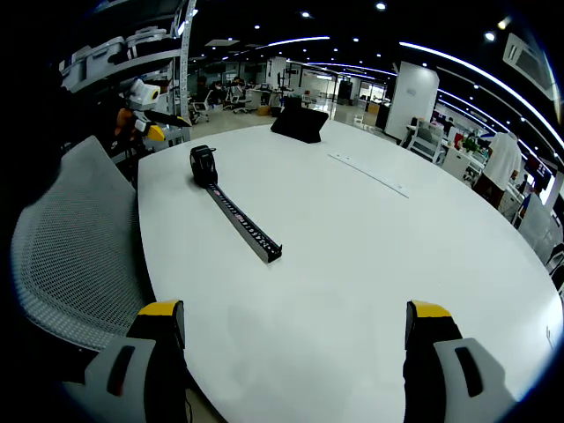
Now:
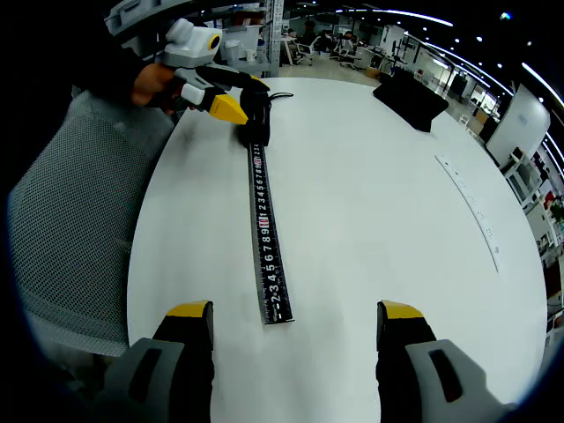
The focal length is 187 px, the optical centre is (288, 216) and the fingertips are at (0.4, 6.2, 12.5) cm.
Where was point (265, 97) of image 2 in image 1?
[208, 150]
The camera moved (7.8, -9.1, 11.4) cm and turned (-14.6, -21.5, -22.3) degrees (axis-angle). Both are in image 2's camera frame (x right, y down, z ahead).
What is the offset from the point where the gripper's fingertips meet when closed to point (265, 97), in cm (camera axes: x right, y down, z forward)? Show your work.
Same point in image 1: (208, 150)
Lens distortion: too large to triangulate
Depth ≈ 23.2 cm
Right of the camera ≈ -3.3 cm
Down from the camera ≈ -17.3 cm
Offset = (right, down, depth) − fingertips = (-3.3, -17.3, 23.2) − (0.4, 6.2, 12.5) = (-3.7, -23.5, 10.7) cm
Is that point where the fingertips would close? no
